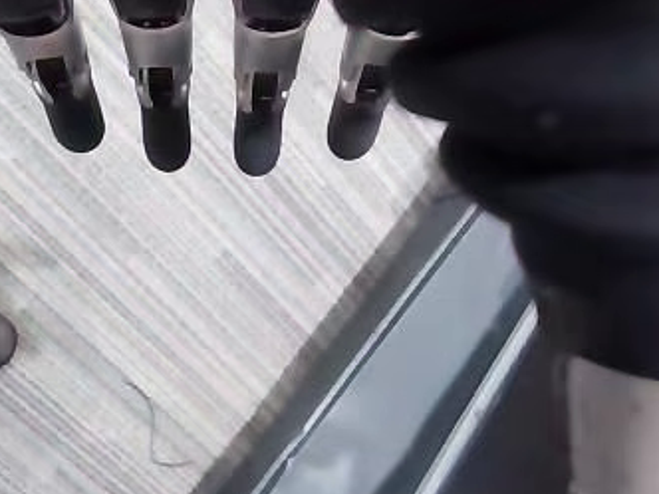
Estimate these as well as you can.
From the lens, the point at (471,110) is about 0.069 metres away.
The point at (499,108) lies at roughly 0.066 metres from the camera.
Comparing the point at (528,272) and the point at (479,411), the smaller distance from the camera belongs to the point at (528,272).
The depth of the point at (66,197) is 0.579 metres.
